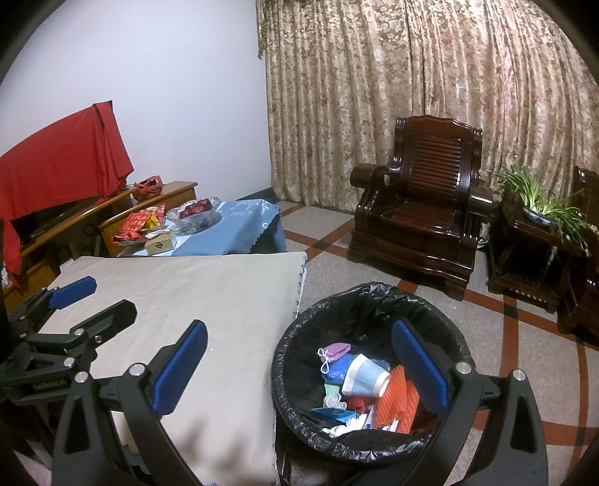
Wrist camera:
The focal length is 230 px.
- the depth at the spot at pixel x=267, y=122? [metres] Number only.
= 2.41
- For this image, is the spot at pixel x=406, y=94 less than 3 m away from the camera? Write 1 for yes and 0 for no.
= 1
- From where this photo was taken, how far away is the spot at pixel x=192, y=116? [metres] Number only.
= 1.70
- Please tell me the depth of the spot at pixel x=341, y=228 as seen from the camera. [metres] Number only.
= 1.97
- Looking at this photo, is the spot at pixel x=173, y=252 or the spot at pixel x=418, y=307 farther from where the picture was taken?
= spot at pixel x=173, y=252
